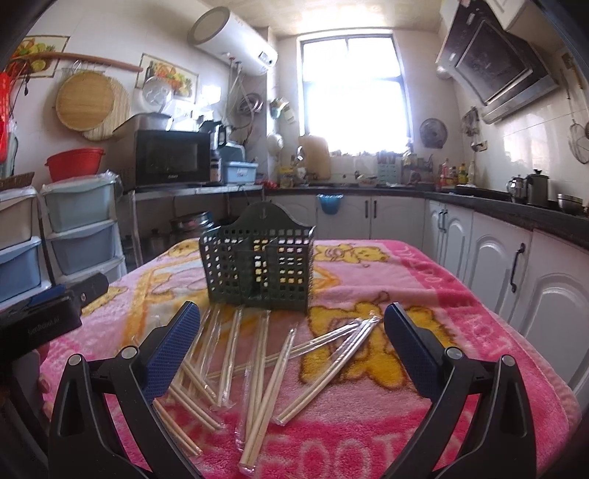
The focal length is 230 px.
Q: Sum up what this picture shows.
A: A gripper is held over a kitchen table with a pink floral cover, where chopsticks lie spread out in front of a dark green basket.
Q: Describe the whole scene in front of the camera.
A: A kitchen has a table covered with a pink and yellow floral blanket, on which a dark green basket stands behind a scattering of chopsticks, some of them in clear wrappers. White cabinets with a black countertop run along the back and right, below a bright window and a range hood, while a microwave and stacked plastic bins are on the left. Two black gripper fingers with blue pads reach in from the bottom of the view.
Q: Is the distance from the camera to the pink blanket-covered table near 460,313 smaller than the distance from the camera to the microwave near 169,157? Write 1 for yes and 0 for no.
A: 1
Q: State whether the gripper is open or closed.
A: It is open.
